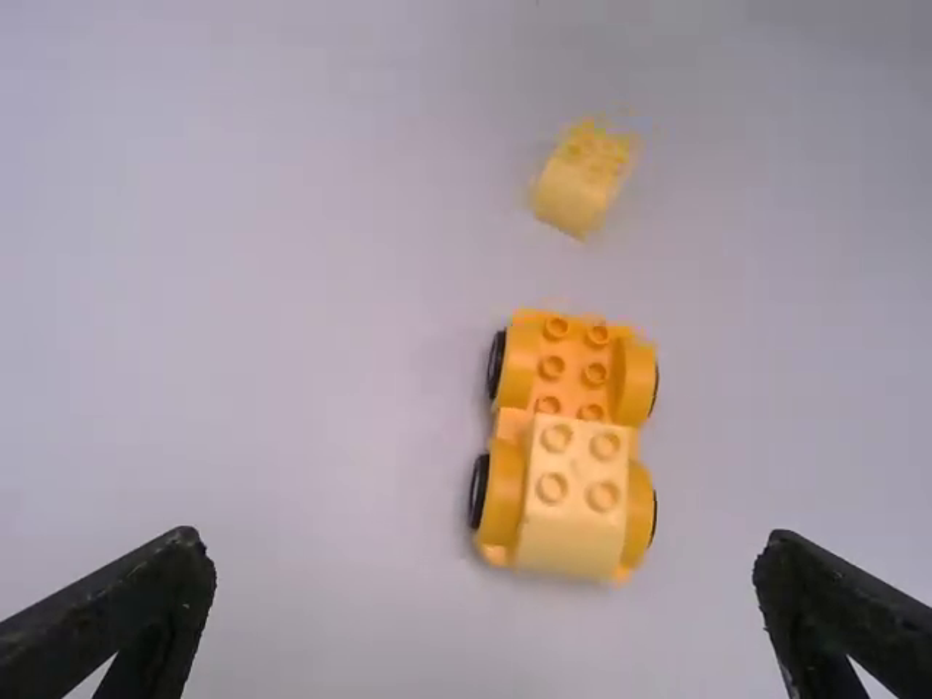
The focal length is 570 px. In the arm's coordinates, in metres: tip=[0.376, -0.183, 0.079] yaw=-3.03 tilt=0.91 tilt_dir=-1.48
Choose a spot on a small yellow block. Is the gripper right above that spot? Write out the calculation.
Small yellow block: at (584, 175)
Going straight down, the gripper lands at: (472, 595)
Error right in the image ≈ 0.049 m
Error up in the image ≈ 0.170 m
Image right, in the arm's axes = (cos(yaw), sin(yaw)) = (cos(-3.03), sin(-3.03)) = (-0.994, -0.111)
Image up, in the arm's axes = (-sin(yaw), cos(yaw)) = (0.111, -0.994)
Move = error right × image right + error up × image up = 0.049 × (-0.994, -0.111) + 0.170 × (0.111, -0.994) = (-0.030, -0.174) m
New position = tip + move = (0.376, -0.183) + (-0.030, -0.174) = (0.346, -0.357) m
Distance to move = √((-0.030)² + (-0.174)²) = 0.177 m
Lined up (within 0.02 m)? 0.177 ≥ 0.02, so no
